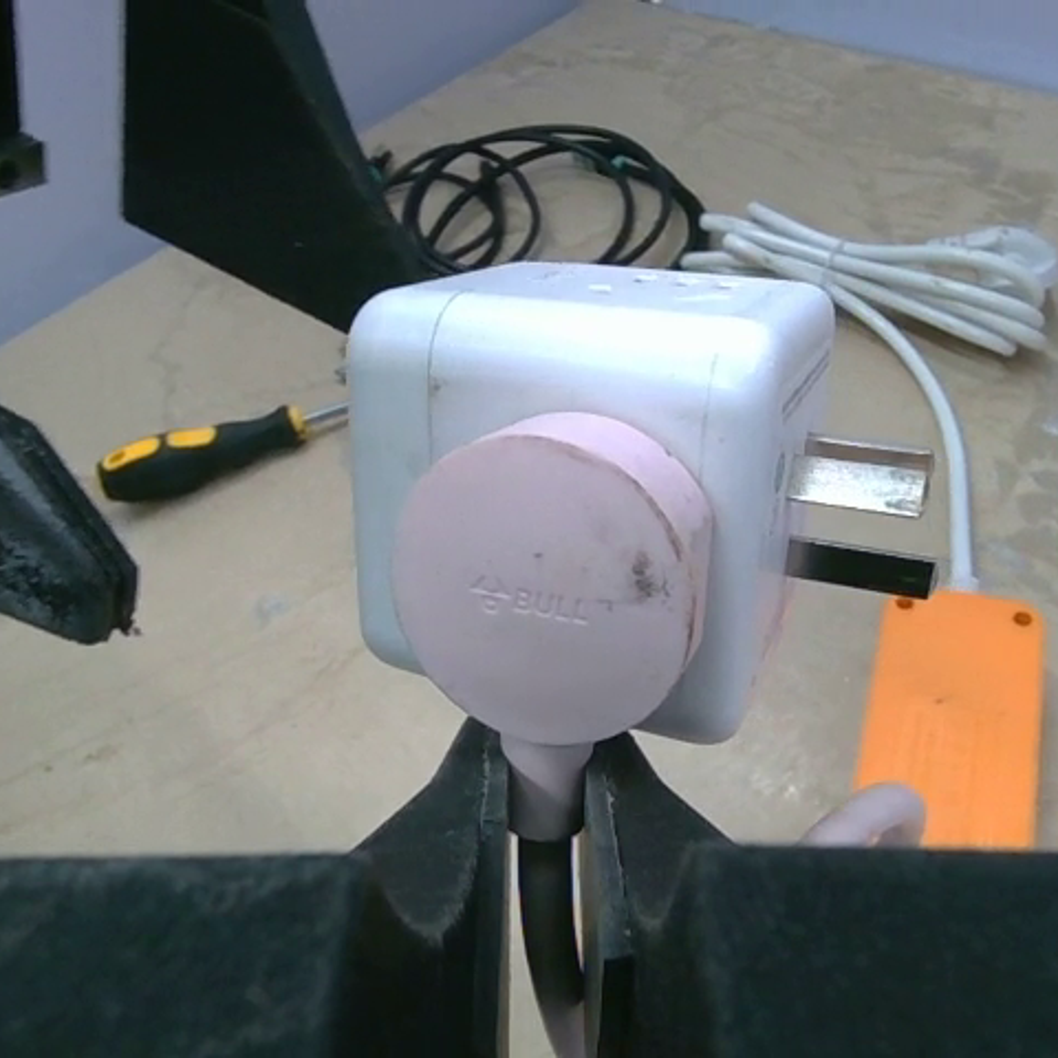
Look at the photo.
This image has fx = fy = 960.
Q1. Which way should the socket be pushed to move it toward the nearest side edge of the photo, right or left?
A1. right

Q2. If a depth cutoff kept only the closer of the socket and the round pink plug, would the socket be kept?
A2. no

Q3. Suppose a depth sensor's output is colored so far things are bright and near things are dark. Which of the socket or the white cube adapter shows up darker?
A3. the white cube adapter

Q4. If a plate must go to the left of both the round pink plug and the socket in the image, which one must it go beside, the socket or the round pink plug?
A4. the round pink plug

